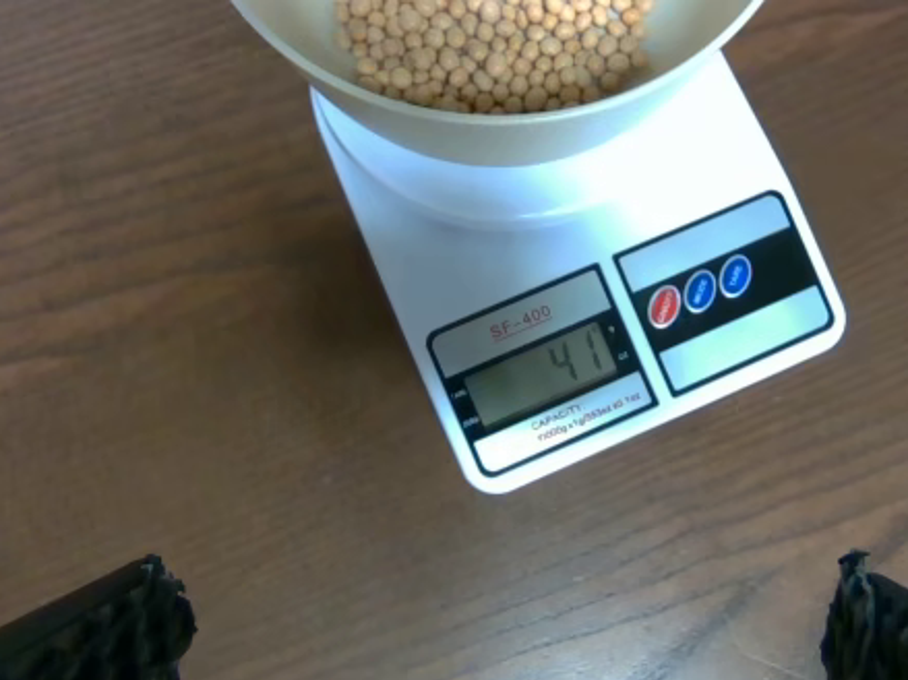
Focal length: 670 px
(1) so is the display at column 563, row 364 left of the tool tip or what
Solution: nope
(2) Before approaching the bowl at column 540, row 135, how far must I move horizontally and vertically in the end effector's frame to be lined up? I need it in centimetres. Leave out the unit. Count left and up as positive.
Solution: [-0.8, 5.1]
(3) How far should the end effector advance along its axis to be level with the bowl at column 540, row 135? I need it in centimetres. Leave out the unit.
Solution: 11.2
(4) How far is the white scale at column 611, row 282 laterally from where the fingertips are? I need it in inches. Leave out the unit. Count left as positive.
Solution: -1.4
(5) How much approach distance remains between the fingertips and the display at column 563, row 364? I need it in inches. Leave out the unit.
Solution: 5.8
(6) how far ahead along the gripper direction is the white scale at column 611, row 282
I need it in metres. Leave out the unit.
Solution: 0.163
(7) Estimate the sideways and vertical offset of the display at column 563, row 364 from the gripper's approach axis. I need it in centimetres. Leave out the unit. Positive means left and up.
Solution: [-1.9, -3.1]
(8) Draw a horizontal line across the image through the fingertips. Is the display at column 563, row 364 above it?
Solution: yep
